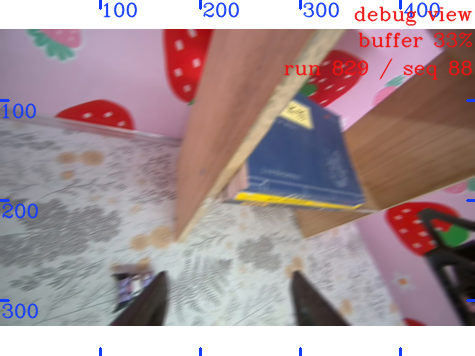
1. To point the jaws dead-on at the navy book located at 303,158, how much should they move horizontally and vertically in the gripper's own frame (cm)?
right 8.3, up 3.0
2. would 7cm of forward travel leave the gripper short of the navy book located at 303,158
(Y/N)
Y.
